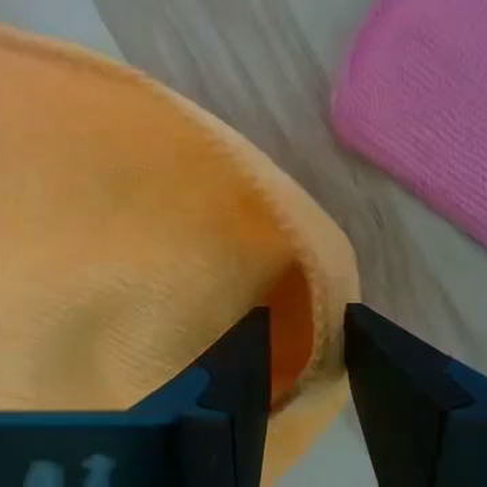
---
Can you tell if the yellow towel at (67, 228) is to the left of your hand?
Yes.
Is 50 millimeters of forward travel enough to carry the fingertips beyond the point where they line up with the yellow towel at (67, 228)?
Yes.
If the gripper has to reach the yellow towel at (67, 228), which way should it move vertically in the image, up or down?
up
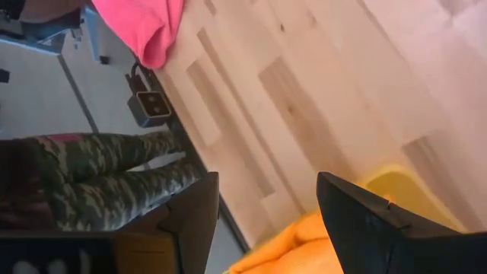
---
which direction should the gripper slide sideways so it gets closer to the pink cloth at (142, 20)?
left
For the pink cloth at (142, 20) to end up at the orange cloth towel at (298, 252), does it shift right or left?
right
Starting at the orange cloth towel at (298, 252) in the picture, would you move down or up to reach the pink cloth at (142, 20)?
up
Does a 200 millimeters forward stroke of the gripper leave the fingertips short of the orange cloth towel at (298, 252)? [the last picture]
No.
